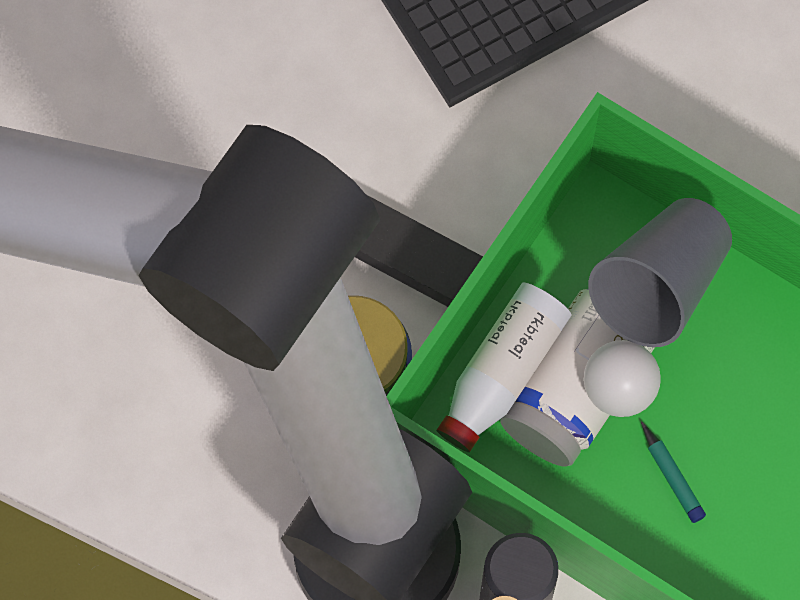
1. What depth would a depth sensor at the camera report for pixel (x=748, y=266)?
2.22 meters, roughly.
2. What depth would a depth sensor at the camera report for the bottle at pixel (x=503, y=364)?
2.10 meters, roughly.
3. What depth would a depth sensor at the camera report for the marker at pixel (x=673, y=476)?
2.15 meters, roughly.
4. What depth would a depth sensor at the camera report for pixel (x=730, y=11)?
2.29 meters, roughly.
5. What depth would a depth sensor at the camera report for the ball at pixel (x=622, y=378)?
2.07 meters, roughly.
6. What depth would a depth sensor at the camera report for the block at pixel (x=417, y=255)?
2.20 meters, roughly.
